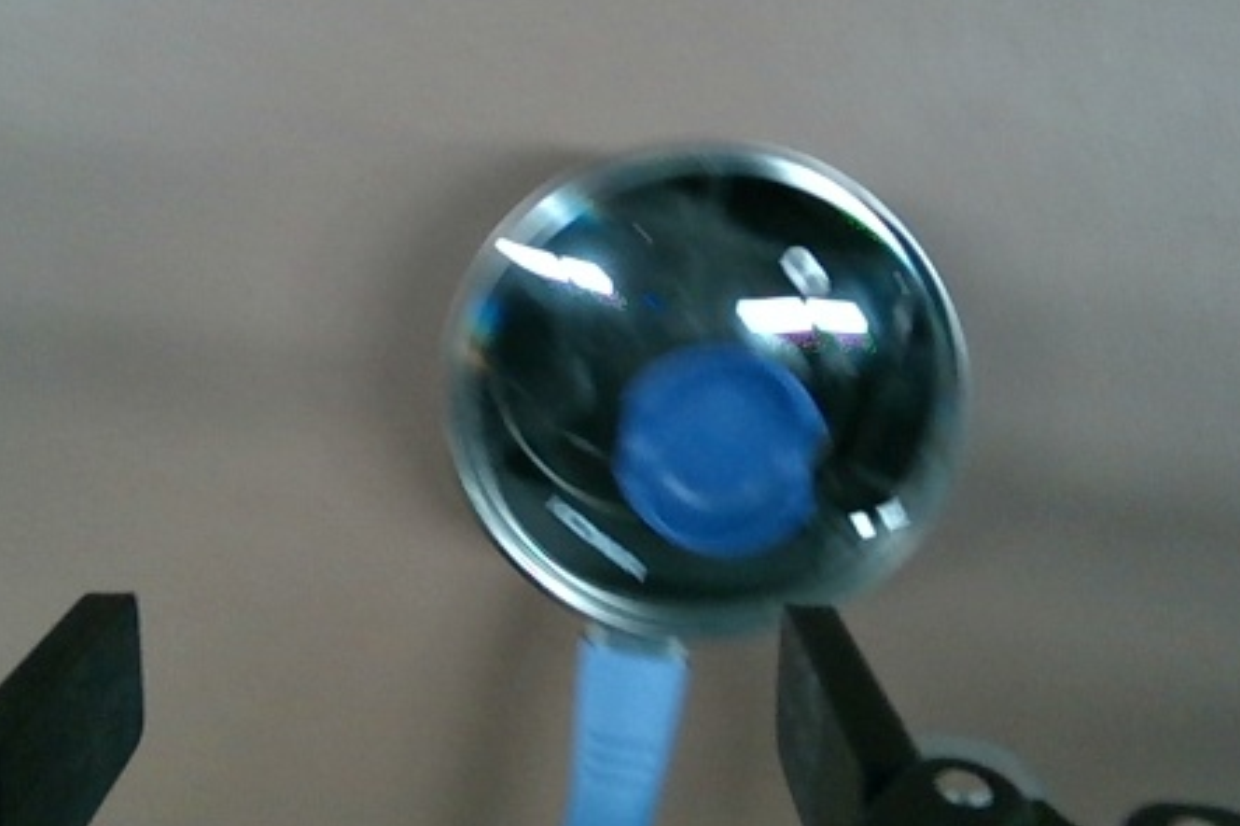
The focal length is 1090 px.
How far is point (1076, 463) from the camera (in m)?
0.451
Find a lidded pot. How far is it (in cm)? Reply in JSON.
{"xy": [550, 413], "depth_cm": 38.0}
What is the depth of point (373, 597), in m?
0.466
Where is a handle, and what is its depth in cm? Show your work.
Location: (622, 777)
Edges: (569, 770), (664, 783)
Size in pixels = √((664 - 569)² + (783 - 770)²) = 96 px
Actual size ≈ 3.4 cm
Depth = focal length × actual size / size in pixels = 1090 × 3.4 / 96 = 38.6 cm
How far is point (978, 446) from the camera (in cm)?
45.1
